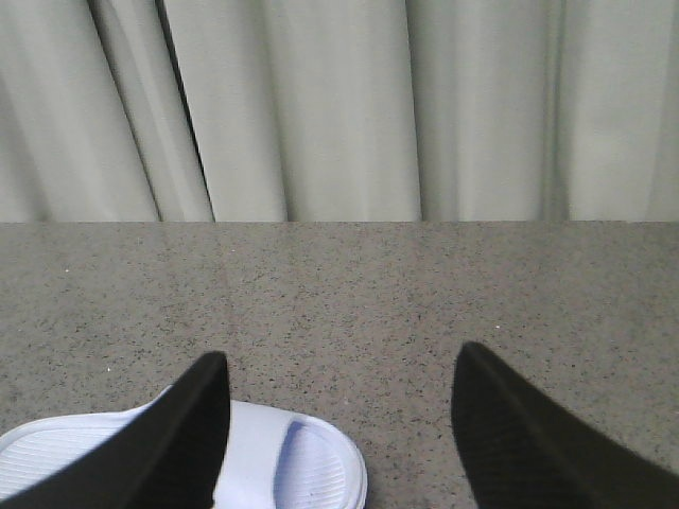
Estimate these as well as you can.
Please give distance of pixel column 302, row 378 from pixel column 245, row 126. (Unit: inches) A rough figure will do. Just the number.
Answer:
13
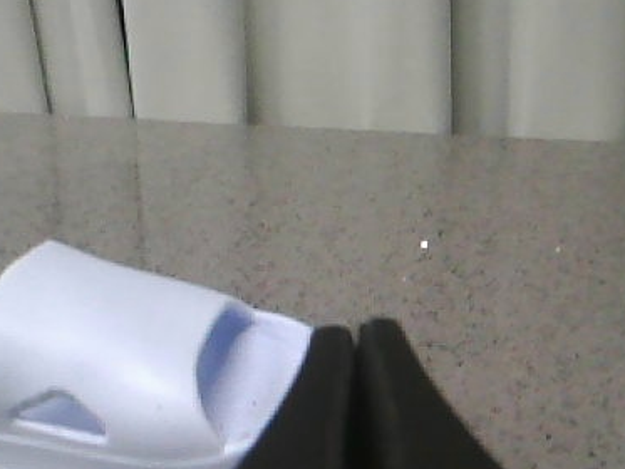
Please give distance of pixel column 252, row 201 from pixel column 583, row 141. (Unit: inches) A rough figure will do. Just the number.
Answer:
11
